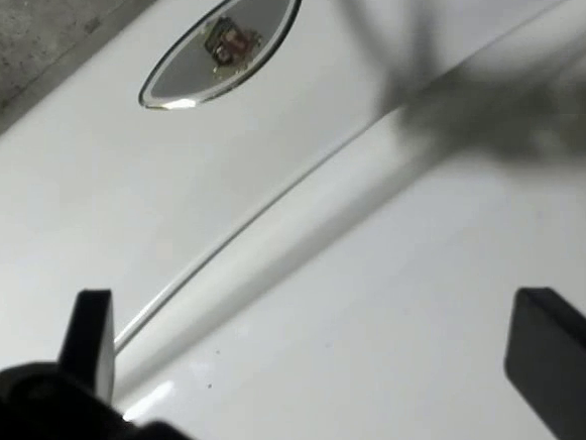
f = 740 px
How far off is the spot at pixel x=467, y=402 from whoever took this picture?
12.7 inches
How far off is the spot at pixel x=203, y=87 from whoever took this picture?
13.5 inches
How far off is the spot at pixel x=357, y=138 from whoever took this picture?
13.2 inches
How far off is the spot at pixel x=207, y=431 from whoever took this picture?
13.7 inches
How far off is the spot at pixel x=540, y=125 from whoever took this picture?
12.8 inches
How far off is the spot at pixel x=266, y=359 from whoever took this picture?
13.5 inches
